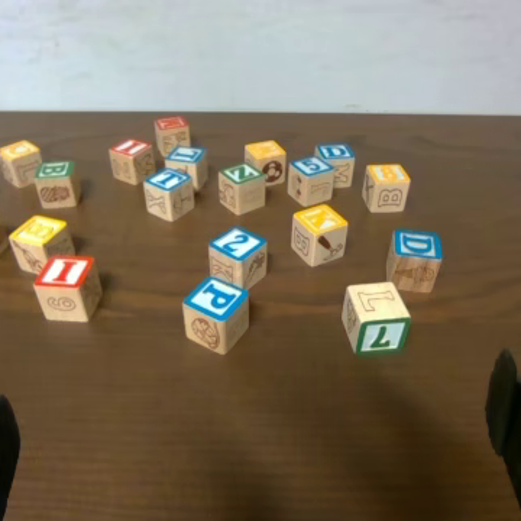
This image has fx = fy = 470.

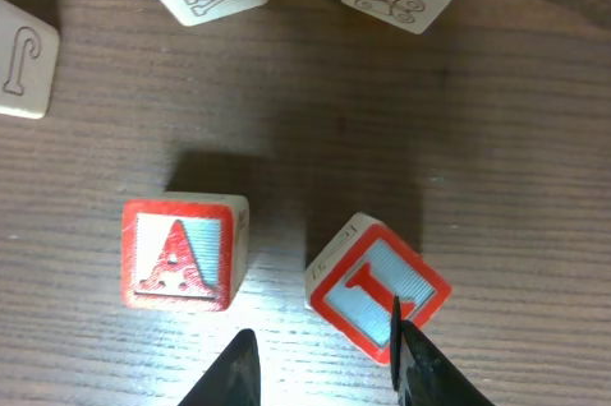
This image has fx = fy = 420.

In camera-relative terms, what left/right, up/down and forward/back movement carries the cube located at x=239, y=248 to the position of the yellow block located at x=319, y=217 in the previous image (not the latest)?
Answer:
5.8 cm to the right, 2.3 cm up, 2.8 cm forward
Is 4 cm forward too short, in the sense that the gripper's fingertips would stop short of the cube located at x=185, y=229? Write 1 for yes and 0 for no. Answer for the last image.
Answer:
0
